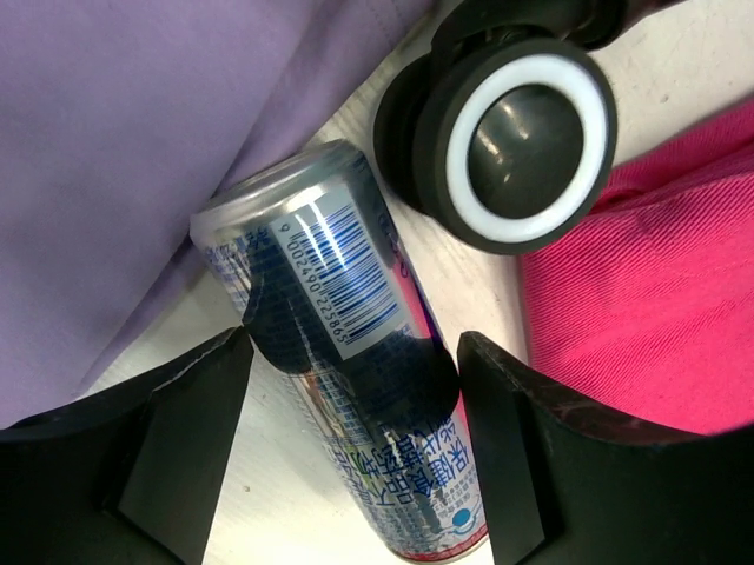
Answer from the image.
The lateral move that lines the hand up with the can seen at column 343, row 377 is 0.001 m to the left.
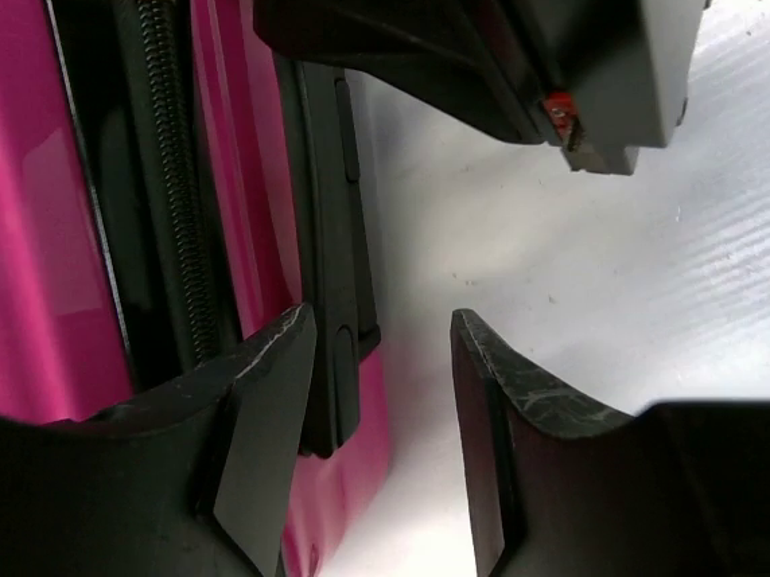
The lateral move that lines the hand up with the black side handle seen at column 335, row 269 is 0.014 m to the left.
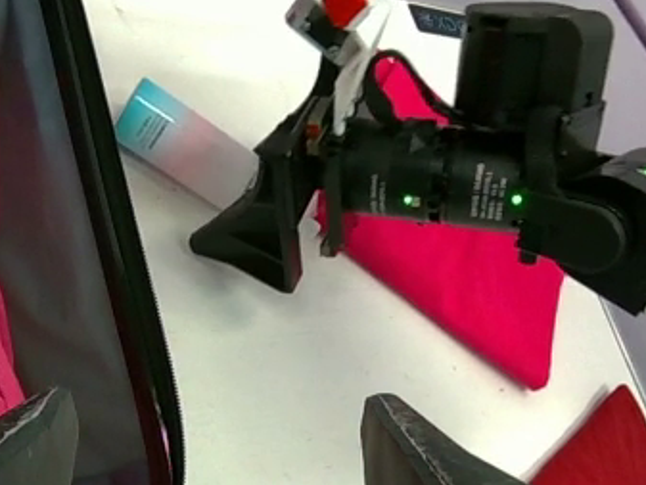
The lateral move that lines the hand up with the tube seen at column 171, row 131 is 0.042 m to the left.
